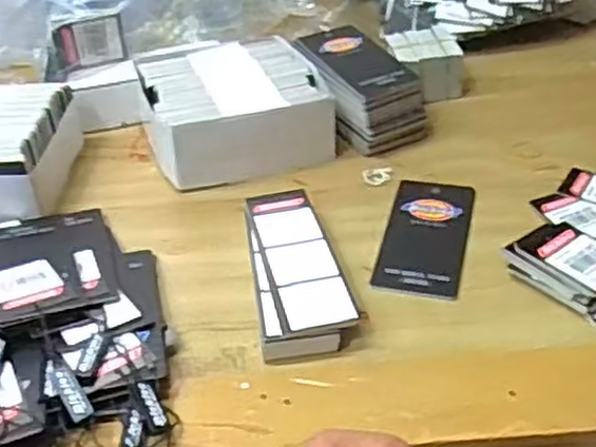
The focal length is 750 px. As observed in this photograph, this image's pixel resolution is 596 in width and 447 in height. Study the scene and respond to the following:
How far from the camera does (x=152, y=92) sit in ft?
1.722

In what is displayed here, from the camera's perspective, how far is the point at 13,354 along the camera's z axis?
373mm

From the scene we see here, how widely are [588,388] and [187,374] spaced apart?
0.196 m

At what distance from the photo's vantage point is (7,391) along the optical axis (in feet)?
1.158

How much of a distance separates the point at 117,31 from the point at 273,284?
284 mm

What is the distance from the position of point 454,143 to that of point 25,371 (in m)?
0.326

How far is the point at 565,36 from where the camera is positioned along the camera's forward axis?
67.8 cm

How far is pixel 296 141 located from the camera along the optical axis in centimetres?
50.9

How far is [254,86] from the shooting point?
1.673 feet

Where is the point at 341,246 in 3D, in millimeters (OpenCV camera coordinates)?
(26, 14, 450)

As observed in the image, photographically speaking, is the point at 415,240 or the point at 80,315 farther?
the point at 415,240

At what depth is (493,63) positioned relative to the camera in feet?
2.068

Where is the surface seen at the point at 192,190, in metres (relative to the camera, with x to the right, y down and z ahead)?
(-0.072, -0.023, 0.509)

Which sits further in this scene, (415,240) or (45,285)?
(415,240)

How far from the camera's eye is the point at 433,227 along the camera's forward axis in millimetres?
461

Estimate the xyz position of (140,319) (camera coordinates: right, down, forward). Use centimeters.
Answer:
(-8.1, 5.0, 38.8)

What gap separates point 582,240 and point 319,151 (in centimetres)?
18.9

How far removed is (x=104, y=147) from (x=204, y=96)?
3.83 inches

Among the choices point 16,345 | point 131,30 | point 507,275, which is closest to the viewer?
point 16,345

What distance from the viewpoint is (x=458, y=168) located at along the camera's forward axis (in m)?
0.510

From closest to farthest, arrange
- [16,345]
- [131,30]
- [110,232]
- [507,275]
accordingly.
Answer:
[16,345] → [507,275] → [110,232] → [131,30]

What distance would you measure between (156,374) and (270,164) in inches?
7.69

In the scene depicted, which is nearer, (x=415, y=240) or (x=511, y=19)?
(x=415, y=240)
